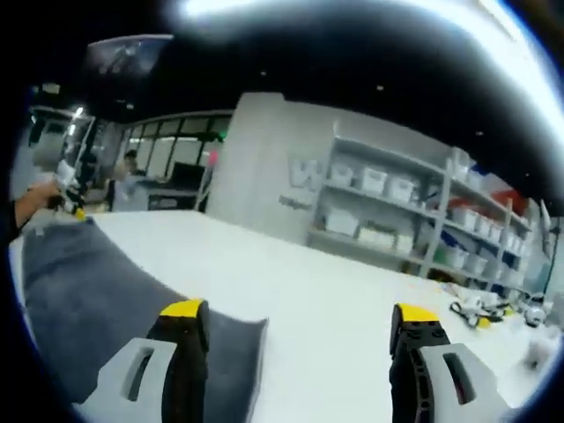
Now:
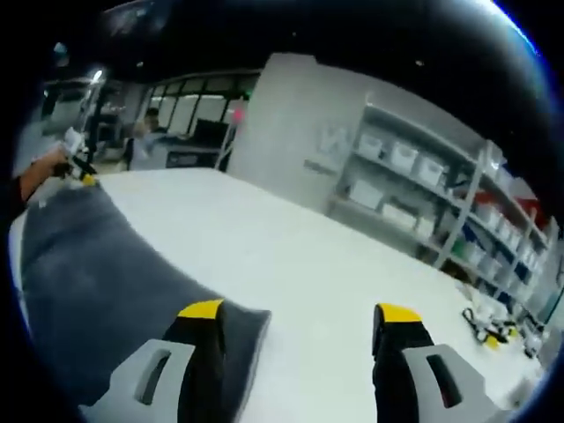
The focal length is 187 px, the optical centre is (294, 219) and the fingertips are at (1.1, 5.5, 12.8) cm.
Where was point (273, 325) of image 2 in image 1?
[272, 333]
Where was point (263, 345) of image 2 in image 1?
[265, 352]
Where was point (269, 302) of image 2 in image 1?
[266, 315]
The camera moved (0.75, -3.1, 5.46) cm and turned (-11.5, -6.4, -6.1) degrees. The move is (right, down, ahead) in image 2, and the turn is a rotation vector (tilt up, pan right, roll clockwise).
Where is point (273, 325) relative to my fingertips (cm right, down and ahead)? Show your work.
Same point in image 1: (272, 333)
Lens distortion: too large to triangulate
Depth: about 24.8 cm
Right of the camera: about -3.1 cm
Down from the camera: about 15.8 cm
From the fingertips = (right, down, depth) - fingertips = (-3.1, 15.8, 24.8) - (1.1, 5.5, 12.8) = (-4.2, 10.3, 12.0) cm
Between the fingers? no
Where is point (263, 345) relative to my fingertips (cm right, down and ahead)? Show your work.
Same point in image 1: (265, 352)
Lens distortion: significant, but it mostly cancels in the depth
With the camera's turn undone = (265, 352) rotated by (11.5, 6.4, 6.1) degrees = (278, 298)
Shift in y = 298 - 345 = -47 px
Pixels from centre = 298 - 219 = 79 px
Depth = (focal length * move down - pixels from centre * move ahead) / shift = (187 * (-3.1) - 79 * 5.46) / (-47) = (-579.7 - 431.34) / (-47) = -1011.04 / (-47) = 21.5 cm
Right of the camera: about -4.2 cm
Down from the camera: about 17.6 cm
From the fingertips = (right, down, depth) - fingertips = (-4.2, 17.6, 21.5) - (1.1, 5.5, 12.8) = (-5.3, 12.1, 8.7) cm
Between the fingers? no
